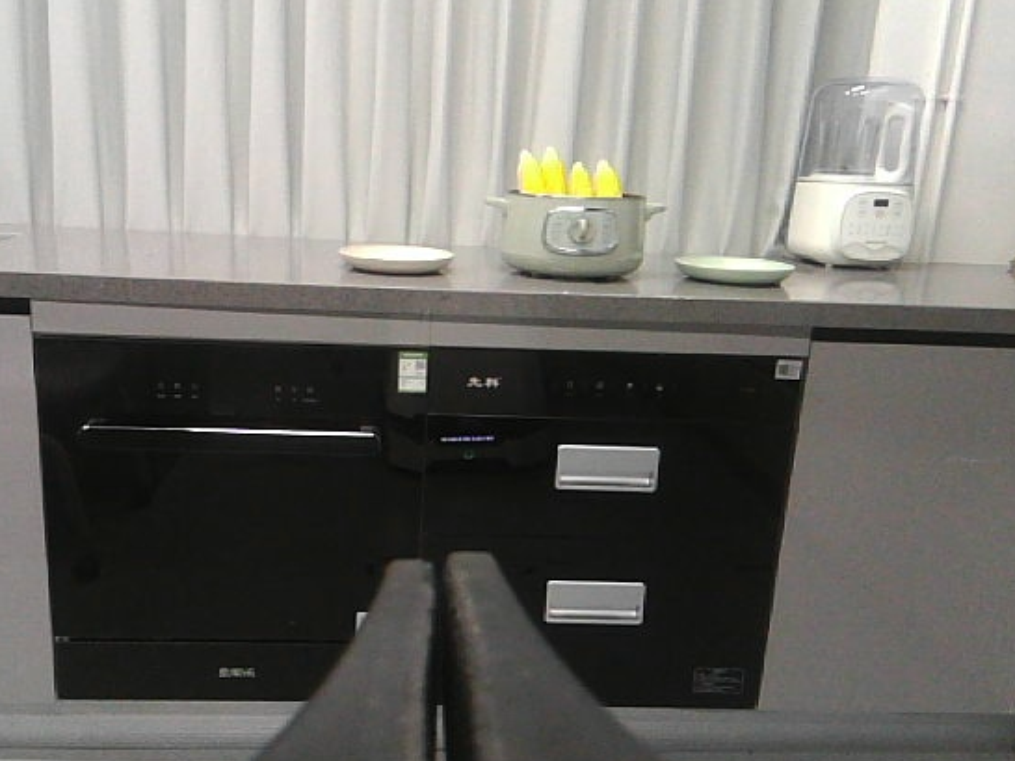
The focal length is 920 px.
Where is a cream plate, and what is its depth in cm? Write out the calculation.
Location: (396, 261)
Edge pixels: (342, 259), (450, 259)
Size in the image = 450 - 342 = 108 px
True size ≈ 17.7 cm
Depth = focal length · true size / size in the image = 920 · 17.7 / 108 = 150.8 cm
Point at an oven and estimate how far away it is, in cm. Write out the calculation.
Location: (225, 514)
Edge pixels: (45, 515), (781, 538)
Size in the image = √((781 - 45)² + (538 - 515)²) = 736 px
True size ≈ 116.9 cm
Depth = focal length · true size / size in the image = 920 · 116.9 / 736 = 146.1 cm
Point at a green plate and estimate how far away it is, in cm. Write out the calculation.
Location: (735, 272)
Edge pixels: (679, 268), (790, 273)
Size in the image = √((790 - 679)² + (273 - 268)²) = 111 px
True size ≈ 17.7 cm
Depth = focal length · true size / size in the image = 920 · 17.7 / 111 = 146.7 cm
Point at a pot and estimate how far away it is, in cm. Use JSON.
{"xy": [571, 239], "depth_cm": 145.4}
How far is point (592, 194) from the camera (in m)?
1.608
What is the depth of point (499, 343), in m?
1.400
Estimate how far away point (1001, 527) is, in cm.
150.9
